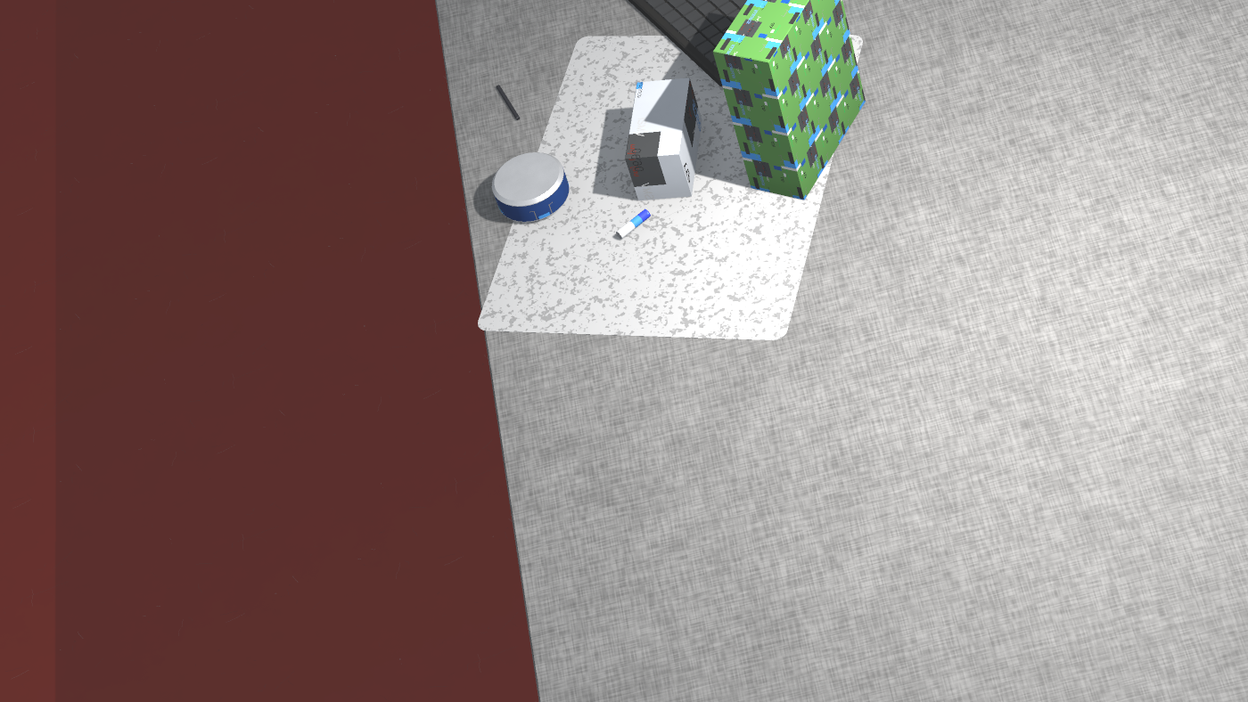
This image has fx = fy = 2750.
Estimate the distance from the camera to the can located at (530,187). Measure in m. about 3.13 m
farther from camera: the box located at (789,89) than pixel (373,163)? no
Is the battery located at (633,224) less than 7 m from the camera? yes
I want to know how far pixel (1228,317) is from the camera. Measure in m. about 2.82 m
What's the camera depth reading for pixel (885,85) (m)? about 3.16 m
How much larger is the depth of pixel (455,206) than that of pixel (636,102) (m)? about 1.42 m
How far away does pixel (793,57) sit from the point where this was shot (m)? about 2.96 m
